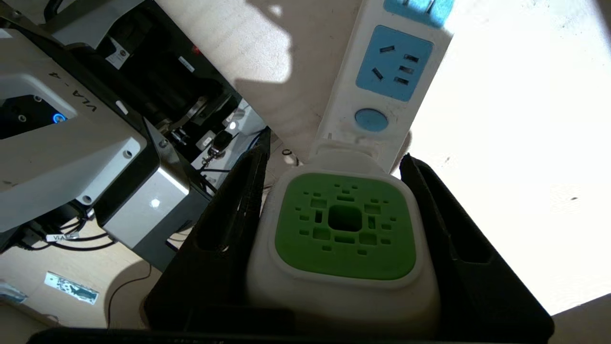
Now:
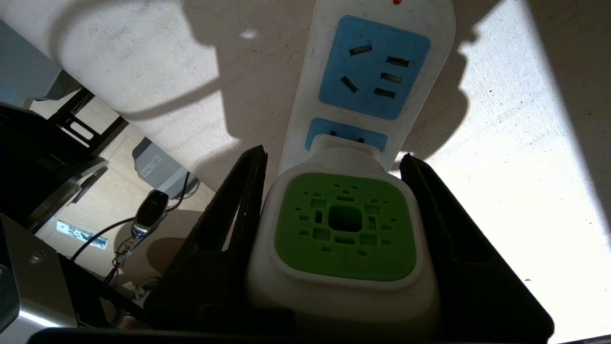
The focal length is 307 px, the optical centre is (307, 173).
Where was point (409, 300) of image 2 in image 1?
on the gripper
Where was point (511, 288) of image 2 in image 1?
on the gripper
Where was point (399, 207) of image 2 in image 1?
on the gripper
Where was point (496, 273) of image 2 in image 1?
on the gripper
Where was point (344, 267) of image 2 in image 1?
on the gripper
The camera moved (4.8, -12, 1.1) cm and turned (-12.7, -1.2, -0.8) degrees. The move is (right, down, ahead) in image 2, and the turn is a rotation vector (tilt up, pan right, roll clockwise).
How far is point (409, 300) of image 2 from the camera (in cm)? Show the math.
In image 1: it moves with the camera, so can't triangulate
Depth ≈ 7.2 cm
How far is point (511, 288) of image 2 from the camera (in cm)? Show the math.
In image 1: it moves with the camera, so can't triangulate
Depth ≈ 7.2 cm
